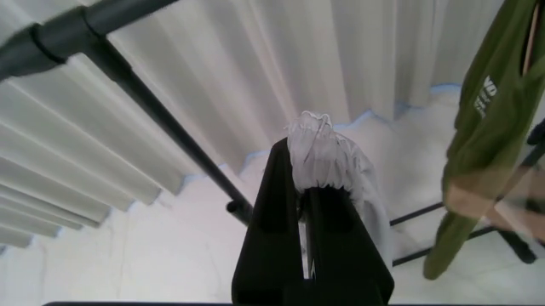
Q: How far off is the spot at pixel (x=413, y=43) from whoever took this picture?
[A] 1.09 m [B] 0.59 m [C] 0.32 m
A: [A] 1.09 m
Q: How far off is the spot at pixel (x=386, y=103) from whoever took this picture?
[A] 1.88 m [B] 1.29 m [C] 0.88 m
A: [B] 1.29 m
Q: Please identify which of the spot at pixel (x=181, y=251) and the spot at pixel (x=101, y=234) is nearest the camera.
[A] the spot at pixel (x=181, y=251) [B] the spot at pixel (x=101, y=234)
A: [A] the spot at pixel (x=181, y=251)
